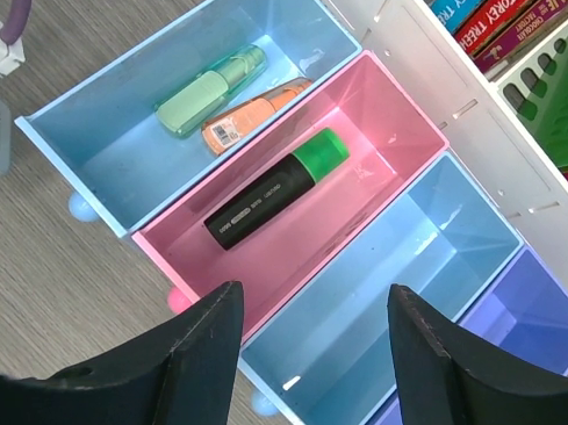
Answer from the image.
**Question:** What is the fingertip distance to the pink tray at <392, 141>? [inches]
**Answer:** 7.3 inches

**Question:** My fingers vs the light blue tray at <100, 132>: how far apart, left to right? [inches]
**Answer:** 5.0 inches left

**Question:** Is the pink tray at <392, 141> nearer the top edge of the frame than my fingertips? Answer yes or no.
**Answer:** yes

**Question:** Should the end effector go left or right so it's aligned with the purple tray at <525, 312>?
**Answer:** right

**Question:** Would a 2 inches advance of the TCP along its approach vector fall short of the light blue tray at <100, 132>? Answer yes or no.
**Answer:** yes

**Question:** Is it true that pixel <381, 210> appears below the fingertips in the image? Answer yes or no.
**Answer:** no

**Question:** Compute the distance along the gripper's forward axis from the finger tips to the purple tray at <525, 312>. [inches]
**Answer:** 3.4 inches

